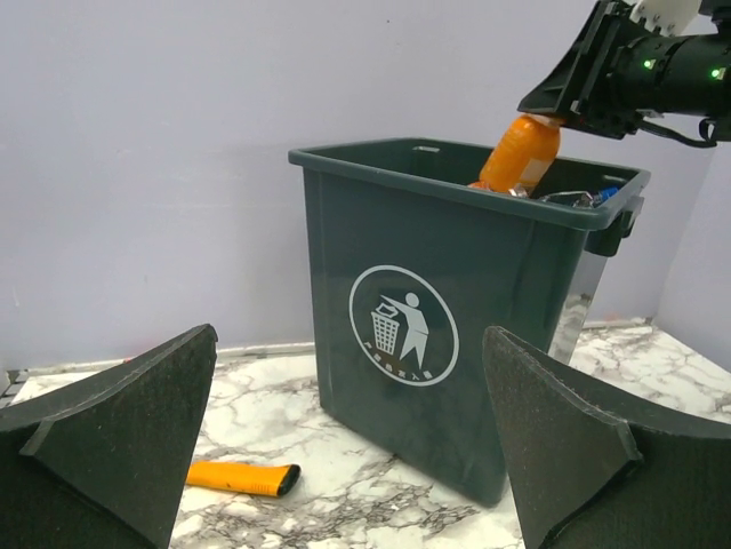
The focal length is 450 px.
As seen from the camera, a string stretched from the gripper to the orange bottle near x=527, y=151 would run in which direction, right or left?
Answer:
right
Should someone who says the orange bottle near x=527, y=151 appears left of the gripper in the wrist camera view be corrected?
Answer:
yes
